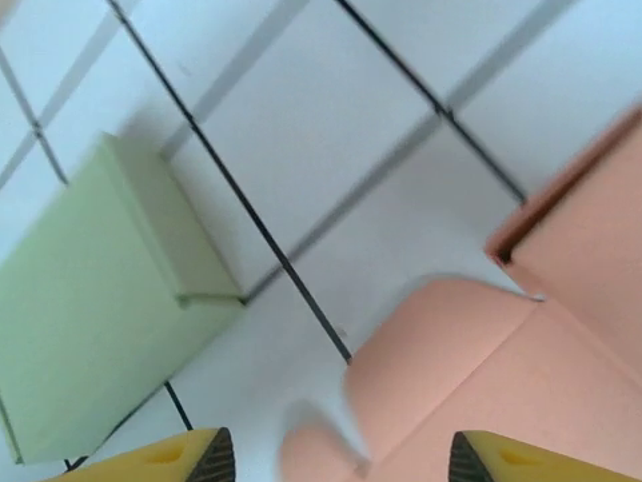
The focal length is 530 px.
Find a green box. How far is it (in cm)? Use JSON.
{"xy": [96, 299], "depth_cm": 25.8}
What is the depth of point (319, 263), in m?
0.25
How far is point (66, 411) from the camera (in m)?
0.27
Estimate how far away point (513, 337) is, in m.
0.20
